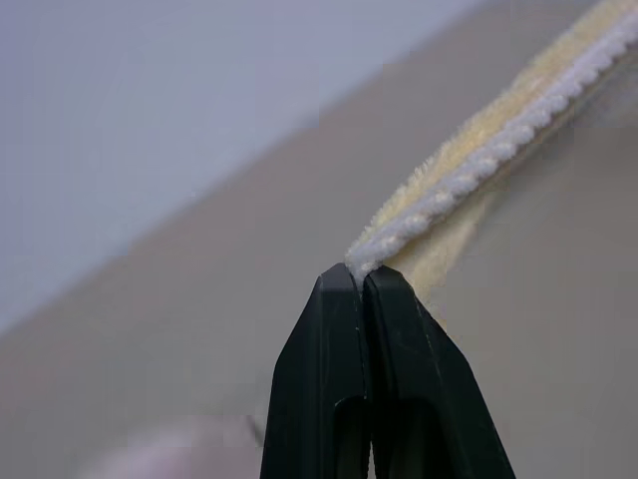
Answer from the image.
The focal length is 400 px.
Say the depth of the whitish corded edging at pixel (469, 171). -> Roughly 9.4 cm
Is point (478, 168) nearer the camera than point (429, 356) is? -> Nope
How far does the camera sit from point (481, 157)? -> Roughly 9.7 cm
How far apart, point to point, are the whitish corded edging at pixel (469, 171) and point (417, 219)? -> Roughly 1.8 cm
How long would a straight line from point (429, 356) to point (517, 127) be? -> Roughly 6.7 cm
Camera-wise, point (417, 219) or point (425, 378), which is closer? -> Point (425, 378)
